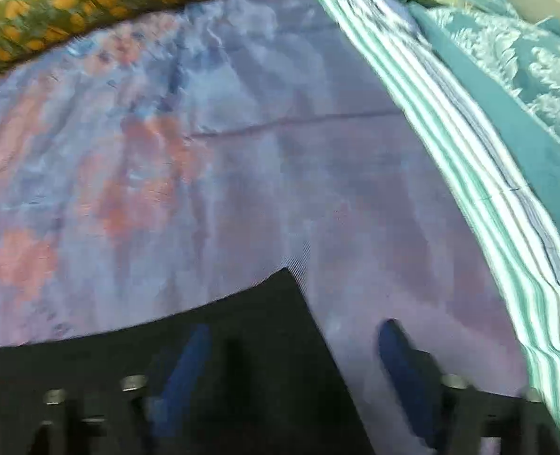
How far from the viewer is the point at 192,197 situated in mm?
184

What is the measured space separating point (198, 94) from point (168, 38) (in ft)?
0.534

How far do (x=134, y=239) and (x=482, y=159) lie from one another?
0.272 m

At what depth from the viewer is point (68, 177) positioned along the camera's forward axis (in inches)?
7.74

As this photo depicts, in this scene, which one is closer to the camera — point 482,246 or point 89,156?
point 482,246

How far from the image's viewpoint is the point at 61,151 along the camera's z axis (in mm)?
213

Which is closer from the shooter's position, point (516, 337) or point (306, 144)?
point (516, 337)

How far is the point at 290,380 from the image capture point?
0.131m

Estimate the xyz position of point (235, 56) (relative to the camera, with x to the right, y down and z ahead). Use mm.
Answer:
(-49, -185, 271)

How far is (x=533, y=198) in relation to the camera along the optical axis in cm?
17.2

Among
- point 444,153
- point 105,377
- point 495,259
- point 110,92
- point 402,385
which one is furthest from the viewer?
point 110,92

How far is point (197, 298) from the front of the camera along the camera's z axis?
152mm

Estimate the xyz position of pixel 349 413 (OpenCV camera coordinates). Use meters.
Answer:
(0.034, 0.093, 0.121)

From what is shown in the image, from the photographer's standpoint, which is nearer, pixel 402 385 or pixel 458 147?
pixel 402 385

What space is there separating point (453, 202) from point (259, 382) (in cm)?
17.4

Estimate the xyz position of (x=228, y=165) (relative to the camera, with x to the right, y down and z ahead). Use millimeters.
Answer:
(-36, -43, 197)

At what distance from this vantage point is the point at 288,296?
153 millimetres

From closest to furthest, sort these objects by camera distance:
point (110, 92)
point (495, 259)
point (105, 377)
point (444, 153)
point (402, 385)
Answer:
point (402, 385) < point (105, 377) < point (495, 259) < point (444, 153) < point (110, 92)

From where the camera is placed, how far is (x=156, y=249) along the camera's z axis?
0.544 ft

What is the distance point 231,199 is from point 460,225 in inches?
6.16

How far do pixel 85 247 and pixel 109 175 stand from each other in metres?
0.061

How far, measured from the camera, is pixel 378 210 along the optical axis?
18.0cm

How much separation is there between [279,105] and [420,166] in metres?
0.123
